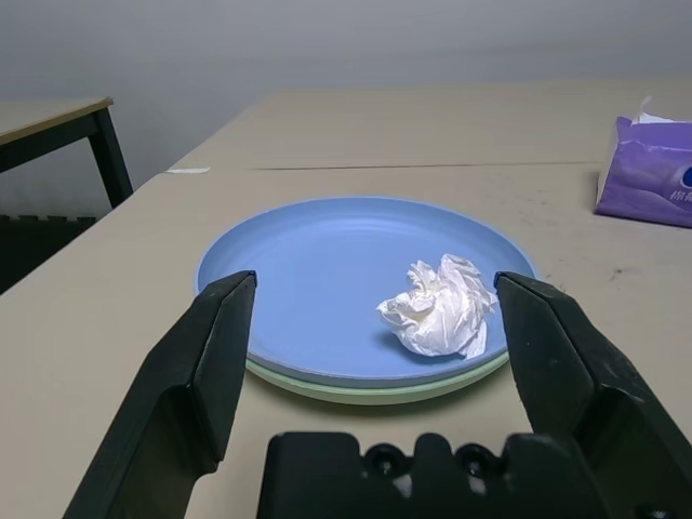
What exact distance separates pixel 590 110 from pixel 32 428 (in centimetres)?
80.6

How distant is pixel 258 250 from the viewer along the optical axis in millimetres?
285

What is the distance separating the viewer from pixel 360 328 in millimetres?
227

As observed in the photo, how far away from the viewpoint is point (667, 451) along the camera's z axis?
6.5cm

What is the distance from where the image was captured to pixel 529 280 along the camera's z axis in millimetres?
110

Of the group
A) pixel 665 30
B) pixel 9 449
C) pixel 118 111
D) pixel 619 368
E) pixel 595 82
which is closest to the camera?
pixel 619 368

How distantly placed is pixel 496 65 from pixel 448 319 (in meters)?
1.196

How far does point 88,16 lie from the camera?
4.247 feet

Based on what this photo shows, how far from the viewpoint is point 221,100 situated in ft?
4.605

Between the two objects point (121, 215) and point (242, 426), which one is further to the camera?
point (121, 215)

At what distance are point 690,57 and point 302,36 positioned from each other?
41.26 inches

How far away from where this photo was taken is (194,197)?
43.3cm

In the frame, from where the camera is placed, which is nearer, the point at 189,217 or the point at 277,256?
the point at 277,256

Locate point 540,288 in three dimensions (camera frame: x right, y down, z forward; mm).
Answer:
(47, 7, 104)

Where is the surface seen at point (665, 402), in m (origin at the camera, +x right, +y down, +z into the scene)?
(0.141, 0.064, 0.185)

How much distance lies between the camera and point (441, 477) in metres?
0.055

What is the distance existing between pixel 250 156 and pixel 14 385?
39.9 centimetres

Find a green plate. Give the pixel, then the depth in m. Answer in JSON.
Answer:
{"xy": [369, 393], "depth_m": 0.173}
